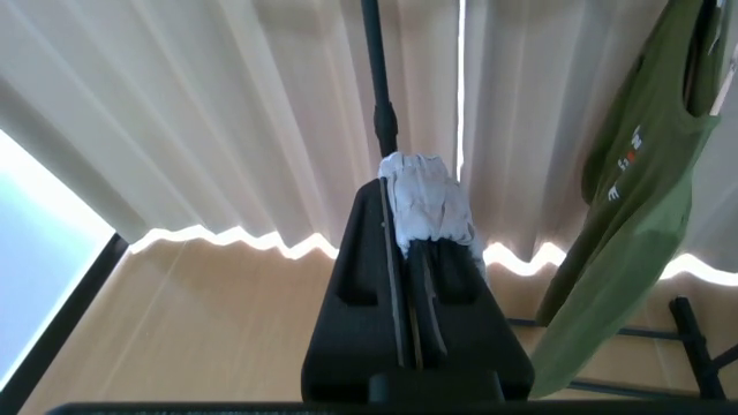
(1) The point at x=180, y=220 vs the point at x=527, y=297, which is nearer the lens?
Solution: The point at x=527, y=297
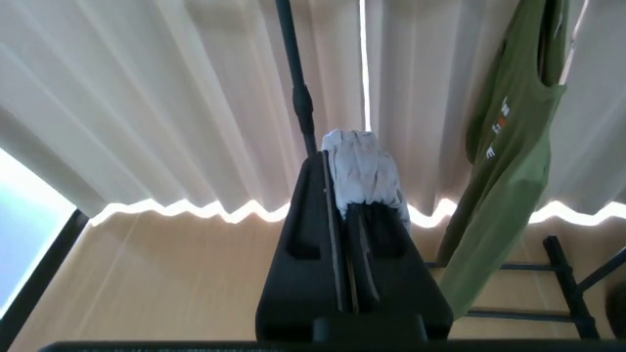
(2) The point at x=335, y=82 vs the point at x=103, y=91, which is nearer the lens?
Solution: The point at x=335, y=82
